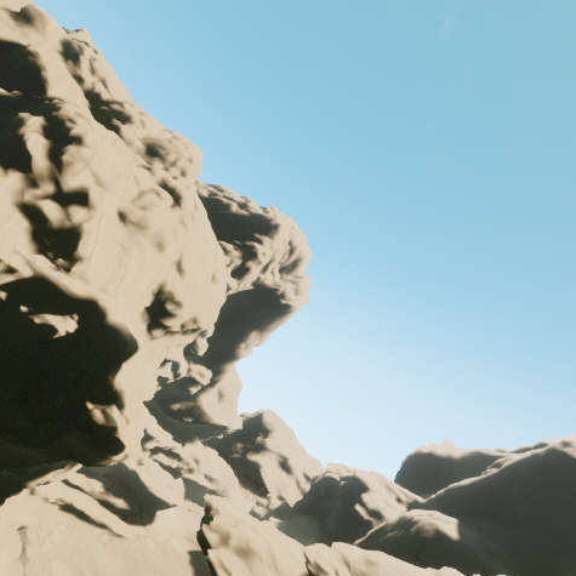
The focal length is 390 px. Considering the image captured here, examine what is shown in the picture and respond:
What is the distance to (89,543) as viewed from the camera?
44101mm

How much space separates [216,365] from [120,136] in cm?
4238

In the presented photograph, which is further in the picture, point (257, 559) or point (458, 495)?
point (458, 495)

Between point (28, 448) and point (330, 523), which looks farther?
point (330, 523)

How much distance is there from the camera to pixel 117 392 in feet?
70.8

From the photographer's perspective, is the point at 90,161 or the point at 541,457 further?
the point at 541,457

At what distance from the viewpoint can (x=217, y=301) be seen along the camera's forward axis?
3983 cm

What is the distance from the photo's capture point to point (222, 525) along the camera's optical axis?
25.5m

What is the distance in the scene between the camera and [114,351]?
21197 millimetres

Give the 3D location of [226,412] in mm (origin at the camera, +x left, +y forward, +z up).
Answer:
(11403, 76269, -22939)

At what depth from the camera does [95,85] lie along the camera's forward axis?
1684 inches

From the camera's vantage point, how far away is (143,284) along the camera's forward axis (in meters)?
29.6

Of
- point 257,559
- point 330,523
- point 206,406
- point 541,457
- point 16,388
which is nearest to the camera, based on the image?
point 16,388

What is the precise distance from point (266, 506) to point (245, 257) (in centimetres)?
3845

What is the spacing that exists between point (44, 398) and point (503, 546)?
47640 mm

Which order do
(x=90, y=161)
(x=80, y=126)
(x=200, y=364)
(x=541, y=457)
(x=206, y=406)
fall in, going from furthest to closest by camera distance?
(x=206, y=406) > (x=200, y=364) > (x=541, y=457) > (x=80, y=126) > (x=90, y=161)

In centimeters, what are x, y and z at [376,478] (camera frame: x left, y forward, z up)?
(-1281, 5756, -2678)

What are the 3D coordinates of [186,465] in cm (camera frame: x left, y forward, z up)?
(1663, 6831, -2877)

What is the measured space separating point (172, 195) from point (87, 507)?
36809mm

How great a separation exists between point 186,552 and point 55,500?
55.7ft

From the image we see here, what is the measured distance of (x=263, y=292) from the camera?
63733mm

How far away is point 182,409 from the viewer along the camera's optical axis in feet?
228

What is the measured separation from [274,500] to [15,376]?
5387 cm
